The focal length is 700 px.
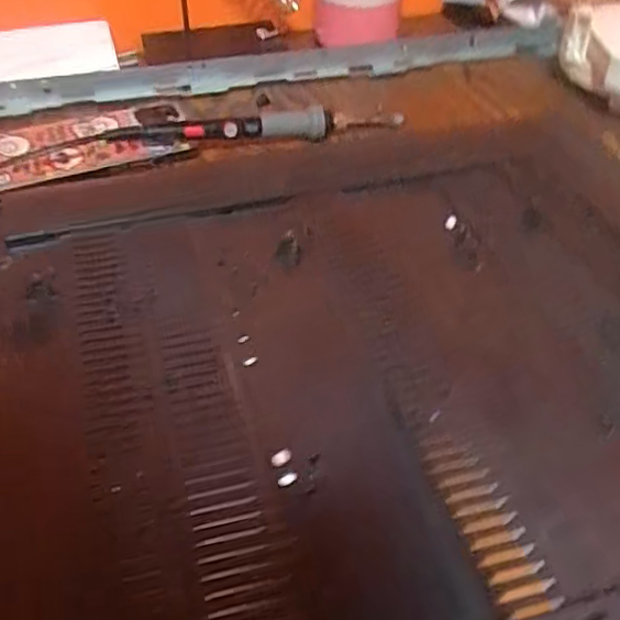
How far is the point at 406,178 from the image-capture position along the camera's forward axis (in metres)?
0.368

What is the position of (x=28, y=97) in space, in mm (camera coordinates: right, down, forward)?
(-209, -158, 510)

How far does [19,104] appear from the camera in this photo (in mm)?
511

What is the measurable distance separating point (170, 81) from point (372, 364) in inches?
11.68

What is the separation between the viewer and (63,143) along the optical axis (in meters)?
0.457

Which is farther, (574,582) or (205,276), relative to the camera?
(205,276)

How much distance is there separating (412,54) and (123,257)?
12.54 inches

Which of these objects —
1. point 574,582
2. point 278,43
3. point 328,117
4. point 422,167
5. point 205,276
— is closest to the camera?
point 574,582

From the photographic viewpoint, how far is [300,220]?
335 millimetres

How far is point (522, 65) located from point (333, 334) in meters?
0.344

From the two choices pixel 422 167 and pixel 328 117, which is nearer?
pixel 422 167

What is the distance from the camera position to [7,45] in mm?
499

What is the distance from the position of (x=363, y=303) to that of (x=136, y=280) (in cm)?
10.5

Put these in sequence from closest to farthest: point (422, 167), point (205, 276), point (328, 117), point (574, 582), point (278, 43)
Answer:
1. point (574, 582)
2. point (205, 276)
3. point (422, 167)
4. point (328, 117)
5. point (278, 43)

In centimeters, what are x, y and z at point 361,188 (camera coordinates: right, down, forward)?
(2.6, -6.3, 36.0)

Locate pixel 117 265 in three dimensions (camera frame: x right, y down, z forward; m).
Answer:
(-0.087, -0.020, 0.314)

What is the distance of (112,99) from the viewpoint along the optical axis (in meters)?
0.522

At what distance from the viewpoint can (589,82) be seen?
0.492 metres

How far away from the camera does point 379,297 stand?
0.329m

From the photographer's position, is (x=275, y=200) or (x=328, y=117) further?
(x=328, y=117)

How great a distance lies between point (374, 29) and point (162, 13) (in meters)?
0.168

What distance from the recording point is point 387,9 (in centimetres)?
52.6
